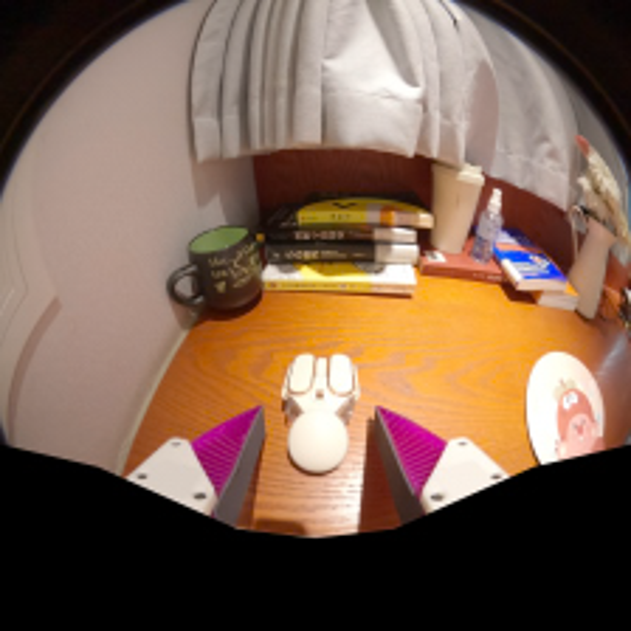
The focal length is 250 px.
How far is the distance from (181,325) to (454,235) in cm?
43.6

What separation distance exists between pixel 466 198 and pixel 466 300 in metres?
0.159

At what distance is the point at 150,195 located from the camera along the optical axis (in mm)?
196

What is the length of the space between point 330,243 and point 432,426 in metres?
0.263

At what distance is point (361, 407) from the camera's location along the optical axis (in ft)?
0.691

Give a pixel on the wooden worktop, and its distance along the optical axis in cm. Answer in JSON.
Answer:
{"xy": [423, 353], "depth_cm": 25.2}

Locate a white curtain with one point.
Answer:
(339,85)

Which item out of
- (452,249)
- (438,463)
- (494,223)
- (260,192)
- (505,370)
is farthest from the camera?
(260,192)

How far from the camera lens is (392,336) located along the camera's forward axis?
273mm

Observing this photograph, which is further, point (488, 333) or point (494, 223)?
point (494, 223)

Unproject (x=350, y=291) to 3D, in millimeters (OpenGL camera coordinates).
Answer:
(46, 31, -328)

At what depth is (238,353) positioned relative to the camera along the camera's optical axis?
26.6cm

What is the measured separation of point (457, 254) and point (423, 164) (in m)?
0.193

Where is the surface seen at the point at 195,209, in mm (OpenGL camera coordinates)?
(-164, 143, -286)

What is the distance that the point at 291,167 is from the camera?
0.426 meters

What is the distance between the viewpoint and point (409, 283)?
30.8cm

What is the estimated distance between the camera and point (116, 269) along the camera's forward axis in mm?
171

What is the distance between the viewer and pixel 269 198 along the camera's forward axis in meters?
0.476

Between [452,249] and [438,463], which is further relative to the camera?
[452,249]
